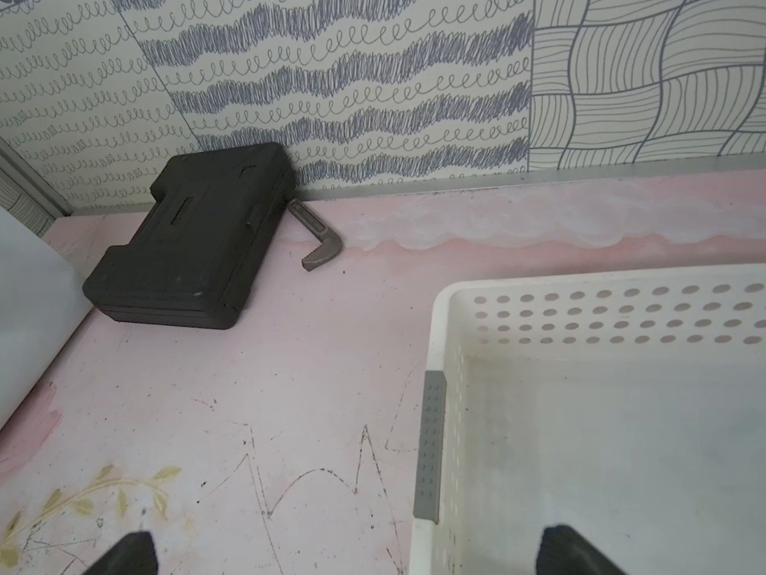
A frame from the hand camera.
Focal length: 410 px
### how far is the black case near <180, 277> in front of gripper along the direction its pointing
0.325m

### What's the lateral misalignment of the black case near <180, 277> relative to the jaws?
left 0.169m

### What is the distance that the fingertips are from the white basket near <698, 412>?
0.290m

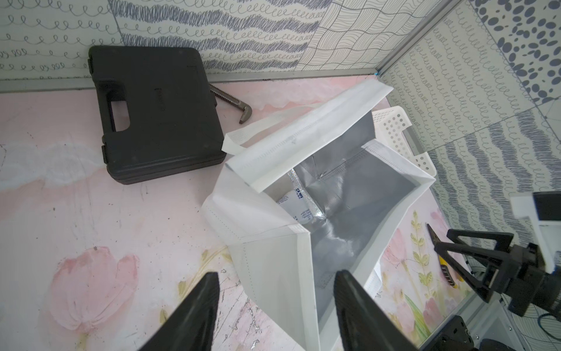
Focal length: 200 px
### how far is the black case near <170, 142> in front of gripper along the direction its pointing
0.261m

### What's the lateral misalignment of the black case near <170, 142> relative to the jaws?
left 0.182m

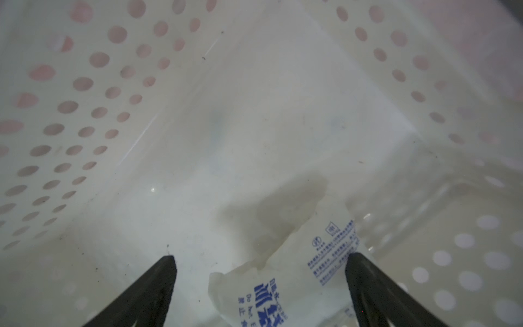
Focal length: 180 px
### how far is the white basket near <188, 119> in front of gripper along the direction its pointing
0.076m

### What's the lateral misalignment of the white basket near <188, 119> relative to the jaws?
left 0.056m

